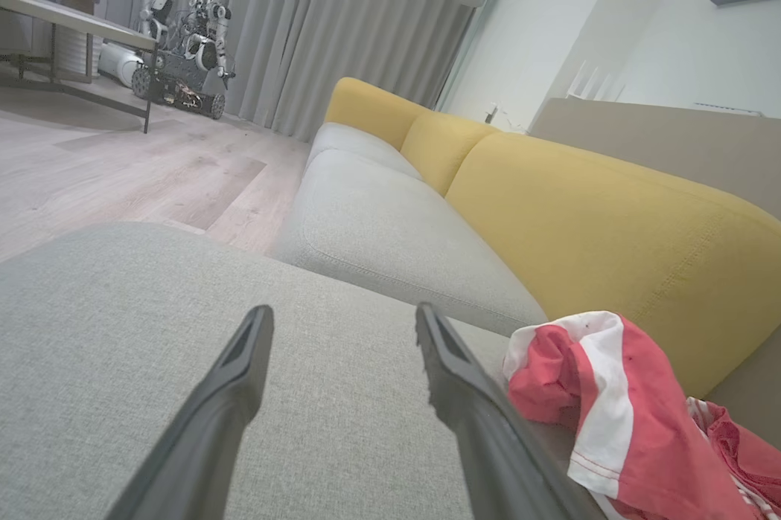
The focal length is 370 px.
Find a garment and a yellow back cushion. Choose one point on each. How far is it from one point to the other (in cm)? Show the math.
Garment: at (584, 369), depth ≈ 26.5 cm
Yellow back cushion: at (621, 239), depth ≈ 69.0 cm
Gap across the image ≈ 39.0 cm
Depth gap = 69.0 - 26.5 = 42.5 cm
Total distance = √(gap across the image² + depth gap²) = √(39.0² + 42.5²) = 57.7 cm
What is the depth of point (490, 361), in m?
0.401
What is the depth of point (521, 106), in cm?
183.7
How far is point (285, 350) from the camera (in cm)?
29.9
